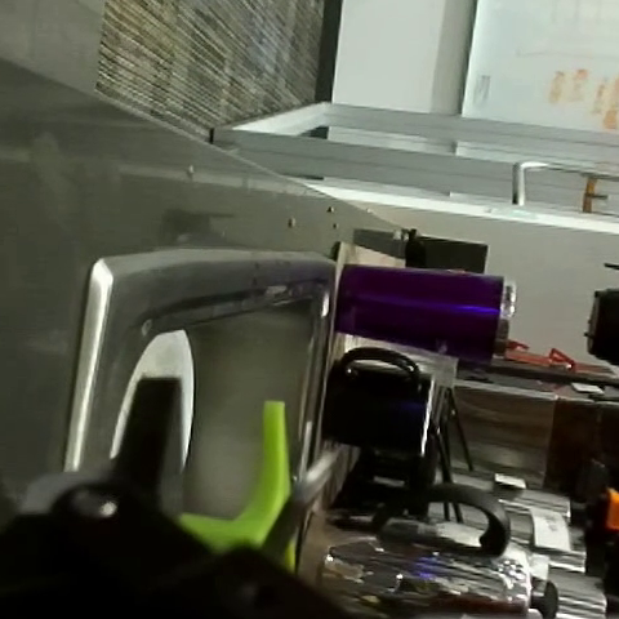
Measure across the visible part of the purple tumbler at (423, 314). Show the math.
Real size ~ 7.5 cm
Opposite edges: (419, 349), (429, 270)
Apparent size = sqrt((429 - 419)**2 + (349 - 270)**2) = 80 px
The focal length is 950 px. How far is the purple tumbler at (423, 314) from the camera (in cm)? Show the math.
Distance = focal length * real size / apparent size = 950 * 7.5 / 80 = 89.1 cm
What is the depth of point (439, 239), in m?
2.205
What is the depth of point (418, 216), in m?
2.241
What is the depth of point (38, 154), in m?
0.260
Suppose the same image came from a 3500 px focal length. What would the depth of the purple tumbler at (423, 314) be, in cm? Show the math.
Distance = focal length * real size / apparent size = 3500 * 7.5 / 80 = 328.1 cm
